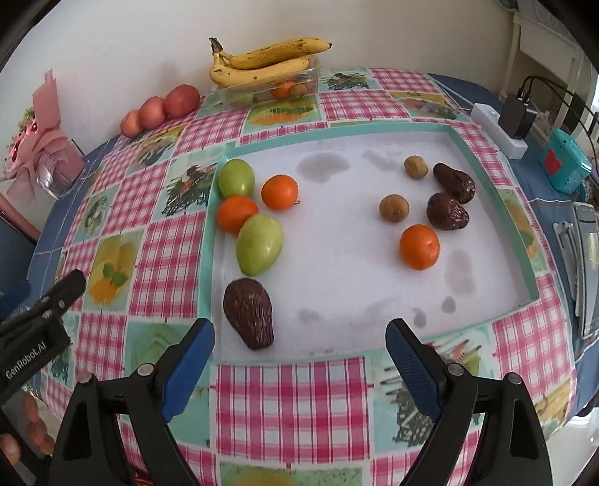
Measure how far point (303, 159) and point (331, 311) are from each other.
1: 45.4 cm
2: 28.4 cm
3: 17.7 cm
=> 3
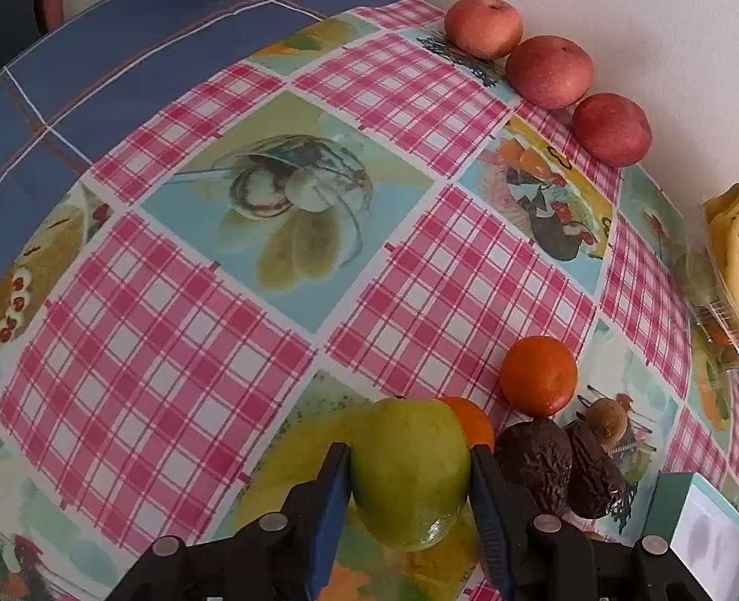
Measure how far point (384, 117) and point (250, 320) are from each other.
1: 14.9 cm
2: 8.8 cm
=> 1
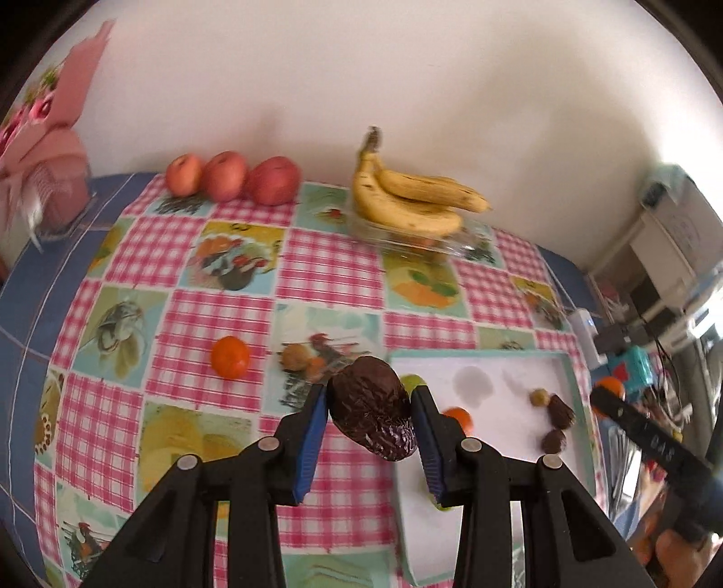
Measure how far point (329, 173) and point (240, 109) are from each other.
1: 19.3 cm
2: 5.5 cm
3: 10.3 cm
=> 1
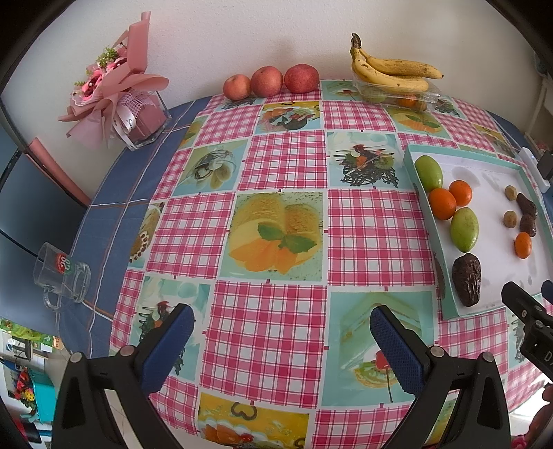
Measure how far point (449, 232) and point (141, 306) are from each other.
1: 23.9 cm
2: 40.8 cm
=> 2
